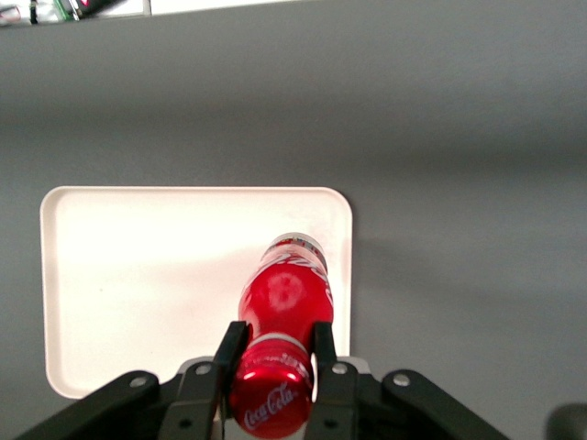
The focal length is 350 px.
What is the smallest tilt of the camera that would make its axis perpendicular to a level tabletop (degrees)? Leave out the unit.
6
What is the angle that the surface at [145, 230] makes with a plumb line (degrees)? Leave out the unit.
90
